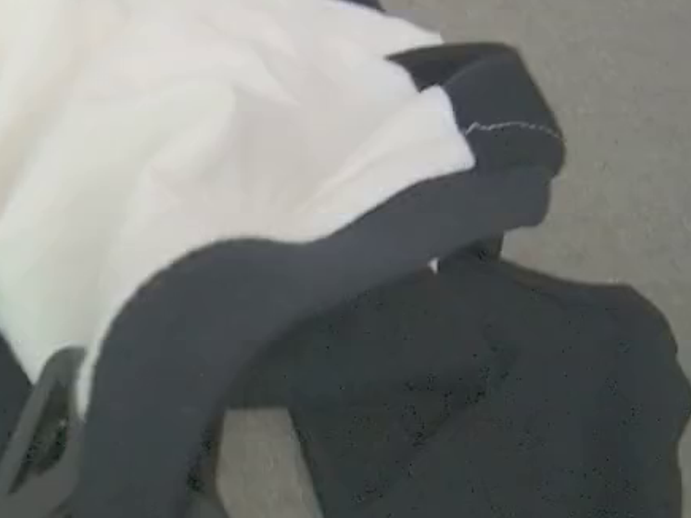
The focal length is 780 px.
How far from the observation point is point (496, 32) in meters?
0.379

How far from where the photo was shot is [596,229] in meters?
0.335

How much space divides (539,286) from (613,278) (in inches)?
1.64

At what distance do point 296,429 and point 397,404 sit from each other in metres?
0.033

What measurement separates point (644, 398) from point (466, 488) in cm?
7.6

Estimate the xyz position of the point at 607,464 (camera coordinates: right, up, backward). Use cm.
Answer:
(7.8, -6.4, -27.1)

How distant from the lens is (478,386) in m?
0.262

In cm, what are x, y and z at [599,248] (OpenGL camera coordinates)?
(9.2, 0.4, -33.0)

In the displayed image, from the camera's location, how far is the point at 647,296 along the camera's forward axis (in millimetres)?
330

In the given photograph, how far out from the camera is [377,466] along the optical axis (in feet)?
0.770

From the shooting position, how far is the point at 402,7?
14.17 inches

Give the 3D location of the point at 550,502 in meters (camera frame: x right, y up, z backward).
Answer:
(0.059, -0.073, -0.257)

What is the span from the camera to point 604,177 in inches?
13.92

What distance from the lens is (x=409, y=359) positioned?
9.74 inches

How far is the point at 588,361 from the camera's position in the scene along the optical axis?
0.288 m
